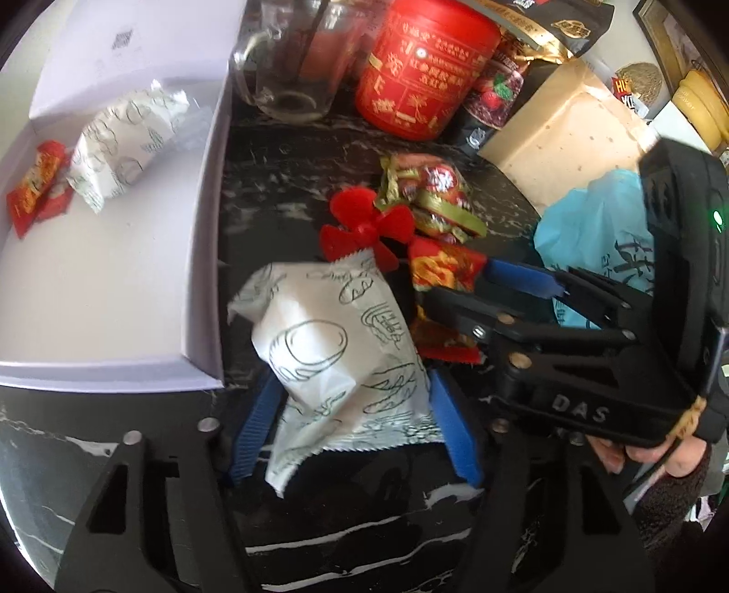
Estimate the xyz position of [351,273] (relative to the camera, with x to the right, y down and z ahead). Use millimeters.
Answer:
(-2, -8, 114)

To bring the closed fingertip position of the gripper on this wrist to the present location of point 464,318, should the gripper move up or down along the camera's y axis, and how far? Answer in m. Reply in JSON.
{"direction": "up", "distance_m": 0.024}

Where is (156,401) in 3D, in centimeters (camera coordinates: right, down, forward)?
(-9.8, 5.4, 10.5)

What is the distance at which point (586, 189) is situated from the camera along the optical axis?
0.643ft

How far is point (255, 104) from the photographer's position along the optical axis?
0.571 feet

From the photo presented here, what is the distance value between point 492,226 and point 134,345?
28.4cm

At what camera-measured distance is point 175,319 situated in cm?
12.2

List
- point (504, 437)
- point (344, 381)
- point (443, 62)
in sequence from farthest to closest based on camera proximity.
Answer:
point (443, 62) > point (344, 381) > point (504, 437)

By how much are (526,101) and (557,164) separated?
87mm

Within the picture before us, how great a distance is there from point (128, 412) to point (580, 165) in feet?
1.407

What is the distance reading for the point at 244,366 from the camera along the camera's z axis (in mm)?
127

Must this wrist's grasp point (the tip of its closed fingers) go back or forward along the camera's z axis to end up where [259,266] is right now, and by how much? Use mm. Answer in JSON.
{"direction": "forward", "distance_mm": 21}

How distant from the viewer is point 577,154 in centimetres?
20.8

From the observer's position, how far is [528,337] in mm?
88

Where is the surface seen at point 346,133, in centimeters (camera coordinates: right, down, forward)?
(-0.9, -14.5, 22.6)

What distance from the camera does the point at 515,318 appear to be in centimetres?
9.9

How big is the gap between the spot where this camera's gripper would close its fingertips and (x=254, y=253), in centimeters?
8.5

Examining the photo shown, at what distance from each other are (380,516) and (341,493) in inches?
1.05

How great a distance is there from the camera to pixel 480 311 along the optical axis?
11.3 cm

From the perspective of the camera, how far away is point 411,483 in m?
0.125

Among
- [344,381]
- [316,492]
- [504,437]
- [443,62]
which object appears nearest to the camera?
[504,437]

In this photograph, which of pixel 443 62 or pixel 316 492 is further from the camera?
pixel 443 62

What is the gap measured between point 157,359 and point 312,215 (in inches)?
5.26

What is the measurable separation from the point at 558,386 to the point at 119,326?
0.638ft

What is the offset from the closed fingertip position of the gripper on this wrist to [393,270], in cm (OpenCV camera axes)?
(2.4, -4.9, 4.5)

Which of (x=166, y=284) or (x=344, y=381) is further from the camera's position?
(x=166, y=284)
